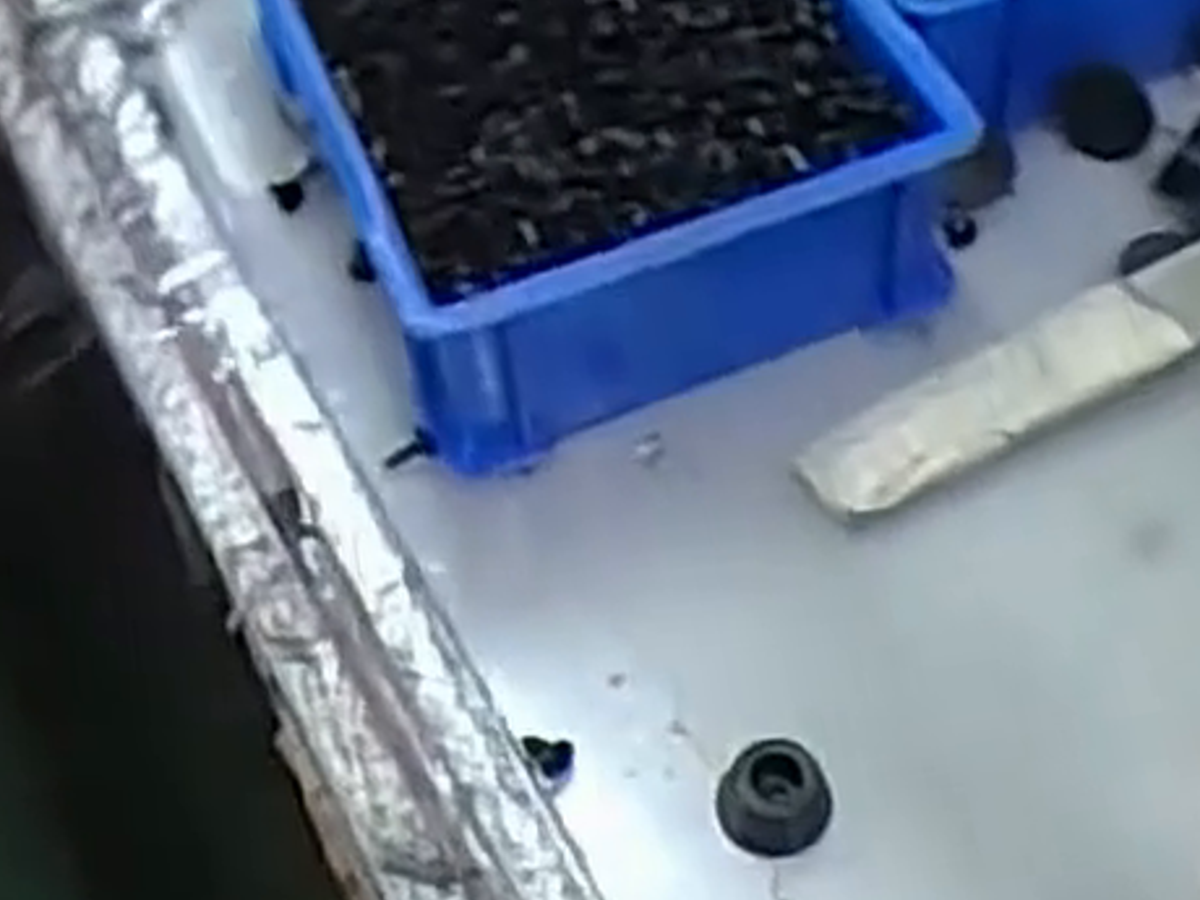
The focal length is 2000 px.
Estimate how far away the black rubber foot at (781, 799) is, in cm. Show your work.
Endpoints: (773, 737), (773, 859)
Actual size ≈ 2.7 cm
Size in pixels = 859 − 737 = 122 px
Depth = focal length × actual size ÷ size in pixels = 2000 × 2.7 ÷ 122 = 44.3 cm
